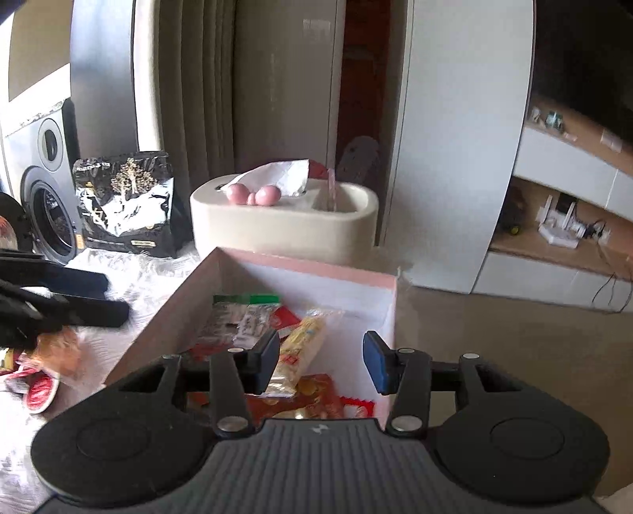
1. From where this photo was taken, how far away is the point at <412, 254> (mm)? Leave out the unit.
1120
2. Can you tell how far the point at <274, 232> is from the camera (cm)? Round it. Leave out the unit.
32
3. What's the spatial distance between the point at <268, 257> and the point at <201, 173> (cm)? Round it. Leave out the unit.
49
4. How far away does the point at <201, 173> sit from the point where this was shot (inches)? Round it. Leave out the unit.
26
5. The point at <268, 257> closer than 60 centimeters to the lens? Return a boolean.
True
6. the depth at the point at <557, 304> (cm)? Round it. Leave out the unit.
111
